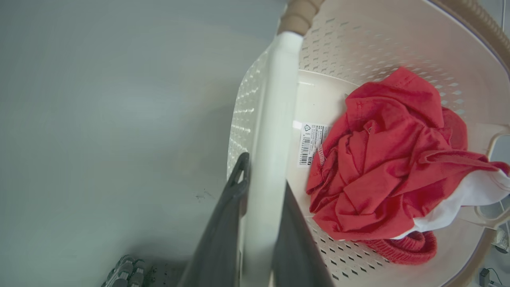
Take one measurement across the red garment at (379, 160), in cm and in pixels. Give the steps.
Physical size ≈ 19.6 cm
Edges: (311, 199), (457, 116)
Size in pixels = √((457 − 311)² + (199 − 116)²) = 168 px
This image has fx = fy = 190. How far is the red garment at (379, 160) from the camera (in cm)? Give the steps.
Distance from the camera = focal length × physical size / size in pixels = 190 × 19.6 / 168 = 22.2 cm
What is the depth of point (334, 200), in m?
0.24
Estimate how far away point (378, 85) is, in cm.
23.1
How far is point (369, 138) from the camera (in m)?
0.23
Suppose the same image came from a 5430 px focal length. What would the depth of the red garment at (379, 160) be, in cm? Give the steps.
Distance from the camera = focal length × physical size / size in pixels = 5430 × 19.6 / 168 = 633.5 cm
